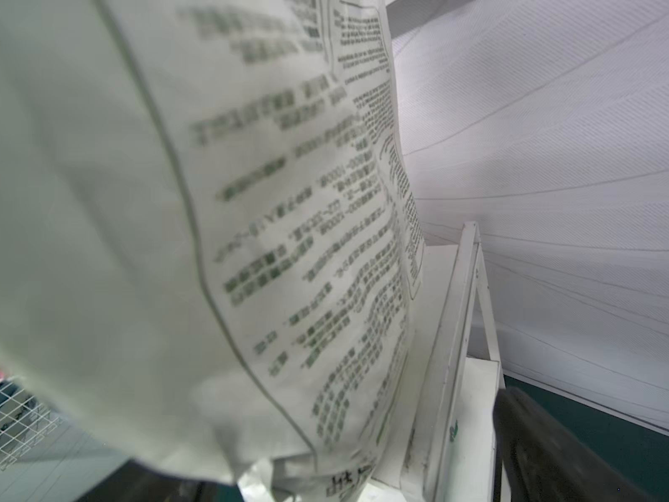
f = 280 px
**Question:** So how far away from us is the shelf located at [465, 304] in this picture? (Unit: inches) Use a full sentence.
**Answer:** In camera coordinates, the shelf located at [465, 304] has a depth of 7.8 inches.

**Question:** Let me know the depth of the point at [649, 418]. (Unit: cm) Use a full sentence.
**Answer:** In this image, the depth of the point at [649, 418] is roughly 36.9 centimeters.

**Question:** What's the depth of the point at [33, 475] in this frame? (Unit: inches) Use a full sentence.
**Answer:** The point at [33, 475] is at a depth of 19.6 inches.

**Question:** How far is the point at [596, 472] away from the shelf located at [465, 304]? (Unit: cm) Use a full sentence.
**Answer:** Measured in 3D, the distance from the point at [596, 472] to the shelf located at [465, 304] is 14.7 centimeters.

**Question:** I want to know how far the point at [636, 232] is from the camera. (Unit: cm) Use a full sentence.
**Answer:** The depth of the point at [636, 232] is 27.2 centimeters.

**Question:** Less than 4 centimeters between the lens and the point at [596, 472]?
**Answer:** no

